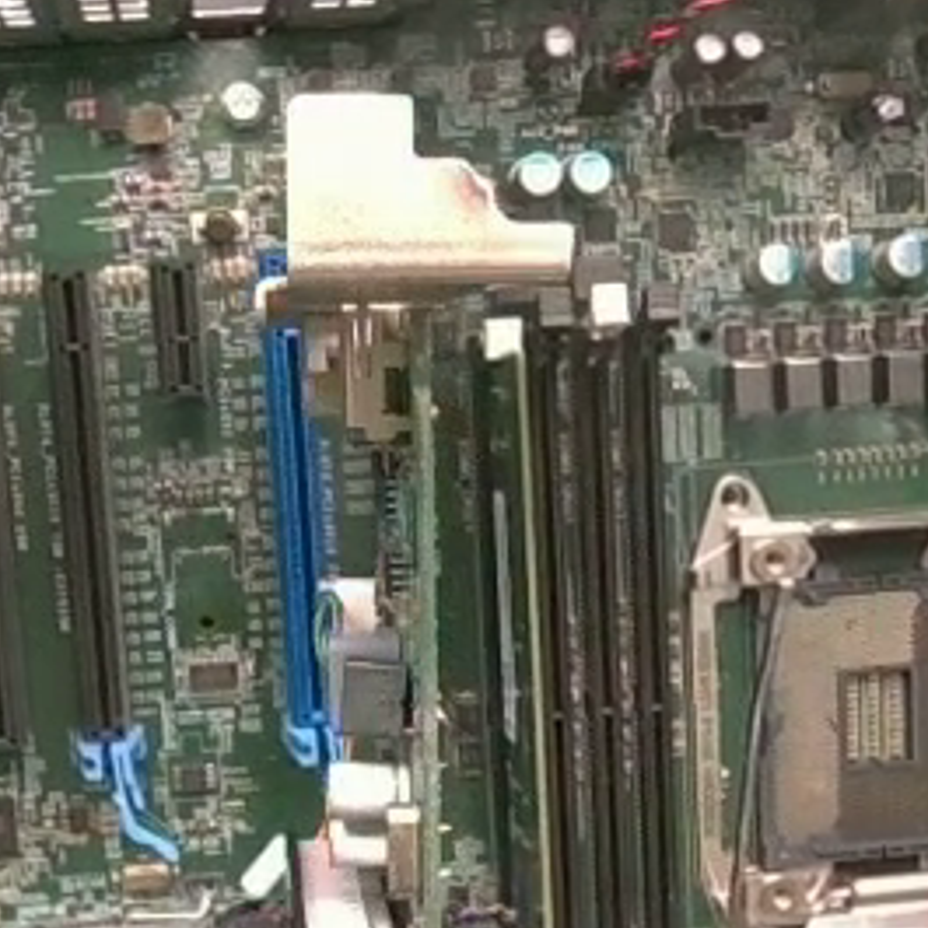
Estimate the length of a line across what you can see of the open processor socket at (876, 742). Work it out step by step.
Physical size ≈ 8.1 cm
Edges: (862, 514), (886, 906)
Size in the image = √((886 − 862)² + (906 − 514)²) = 393 px
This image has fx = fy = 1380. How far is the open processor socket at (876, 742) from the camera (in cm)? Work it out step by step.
Depth = focal length × physical size ÷ size in the image = 1380 × 8.1 ÷ 393 = 28.4 cm
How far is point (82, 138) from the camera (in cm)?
26.2
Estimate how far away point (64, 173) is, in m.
0.262
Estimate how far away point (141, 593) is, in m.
0.272
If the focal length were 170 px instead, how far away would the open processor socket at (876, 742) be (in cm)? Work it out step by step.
Depth = focal length × physical size ÷ size in the image = 170 × 8.1 ÷ 393 = 3.5 cm
